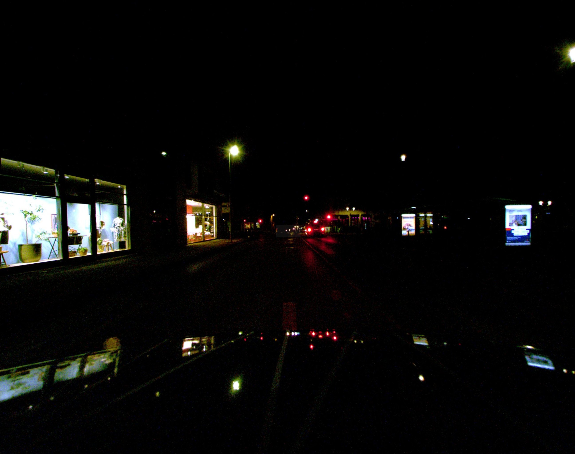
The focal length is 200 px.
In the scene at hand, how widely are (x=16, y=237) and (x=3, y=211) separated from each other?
874 millimetres

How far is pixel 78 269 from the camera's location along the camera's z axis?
7.50m

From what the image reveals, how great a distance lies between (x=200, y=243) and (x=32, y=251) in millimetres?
10988

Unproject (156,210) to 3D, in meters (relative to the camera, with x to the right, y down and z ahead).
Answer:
(-9.34, -1.31, 14.26)

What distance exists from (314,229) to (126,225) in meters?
17.5

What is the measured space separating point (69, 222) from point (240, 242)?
11.4 metres

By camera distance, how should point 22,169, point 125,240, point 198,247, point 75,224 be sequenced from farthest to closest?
1. point 198,247
2. point 125,240
3. point 75,224
4. point 22,169

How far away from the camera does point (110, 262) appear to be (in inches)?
350

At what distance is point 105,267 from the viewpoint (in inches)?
309

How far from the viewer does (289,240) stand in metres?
21.2

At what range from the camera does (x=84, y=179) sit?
317 inches

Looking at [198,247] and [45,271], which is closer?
[45,271]

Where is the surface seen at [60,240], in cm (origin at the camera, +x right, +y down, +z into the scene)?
(-818, 40, 724)

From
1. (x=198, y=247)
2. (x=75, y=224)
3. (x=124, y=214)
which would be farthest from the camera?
(x=198, y=247)

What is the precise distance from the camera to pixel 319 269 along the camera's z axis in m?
7.36

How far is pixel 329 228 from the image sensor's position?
4091 centimetres

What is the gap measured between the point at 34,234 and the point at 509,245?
19355mm

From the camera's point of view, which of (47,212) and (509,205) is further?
(509,205)

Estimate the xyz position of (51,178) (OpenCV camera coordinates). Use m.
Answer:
(-9.61, -2.04, 8.19)

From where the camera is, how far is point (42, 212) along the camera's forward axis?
23.4ft

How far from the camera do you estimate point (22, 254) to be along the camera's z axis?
6507 mm

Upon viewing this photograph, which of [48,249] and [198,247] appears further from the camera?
[198,247]

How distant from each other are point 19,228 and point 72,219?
1.64 metres
